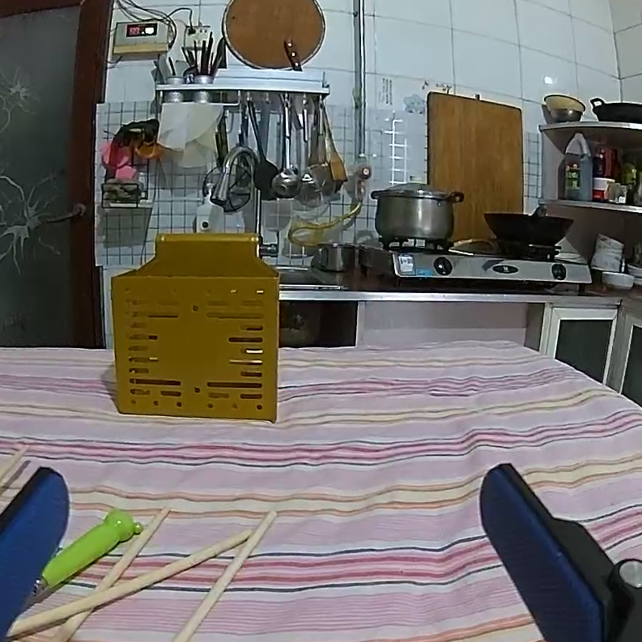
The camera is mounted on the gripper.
1. What's the actual width across the pot (m)? Number only.
0.16
2. Checking: how far is the pot from my camera right now (m)? Number only.
1.39
